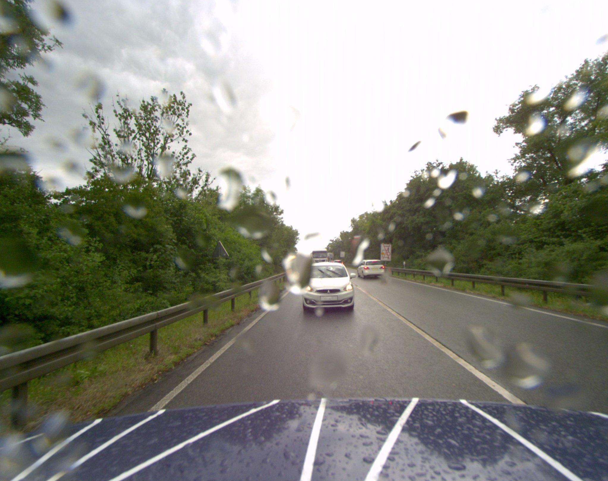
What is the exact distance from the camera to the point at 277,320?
7.73 metres

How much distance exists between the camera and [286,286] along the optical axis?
17170 millimetres

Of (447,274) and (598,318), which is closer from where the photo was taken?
(598,318)

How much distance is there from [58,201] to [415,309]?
36.7 ft

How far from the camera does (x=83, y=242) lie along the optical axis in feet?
23.5

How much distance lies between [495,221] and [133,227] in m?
17.6

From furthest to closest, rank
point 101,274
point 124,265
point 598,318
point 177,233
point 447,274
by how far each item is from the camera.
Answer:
1. point 447,274
2. point 177,233
3. point 124,265
4. point 101,274
5. point 598,318

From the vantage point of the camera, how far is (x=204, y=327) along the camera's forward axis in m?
6.52

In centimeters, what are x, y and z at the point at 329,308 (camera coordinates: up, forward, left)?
(-236, 910, -93)

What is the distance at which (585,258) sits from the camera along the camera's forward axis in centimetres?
809

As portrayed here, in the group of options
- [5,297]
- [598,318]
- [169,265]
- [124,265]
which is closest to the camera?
[5,297]

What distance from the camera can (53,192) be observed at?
26.8 feet

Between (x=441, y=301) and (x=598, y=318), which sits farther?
(x=441, y=301)

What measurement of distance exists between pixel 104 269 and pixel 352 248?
208 feet

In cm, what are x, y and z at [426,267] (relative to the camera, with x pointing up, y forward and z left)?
(-241, 2299, -1095)

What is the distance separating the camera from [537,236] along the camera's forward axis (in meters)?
11.5

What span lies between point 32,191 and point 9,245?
2.30 metres

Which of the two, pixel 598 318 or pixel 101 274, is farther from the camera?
pixel 101 274

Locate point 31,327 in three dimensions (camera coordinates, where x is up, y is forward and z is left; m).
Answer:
(-1.46, 4.76, 4.50)

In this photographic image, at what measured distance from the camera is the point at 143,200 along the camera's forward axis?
30.9 feet

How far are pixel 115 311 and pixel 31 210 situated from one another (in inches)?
157

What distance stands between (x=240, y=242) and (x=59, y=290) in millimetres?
12571

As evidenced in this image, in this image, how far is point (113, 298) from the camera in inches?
234
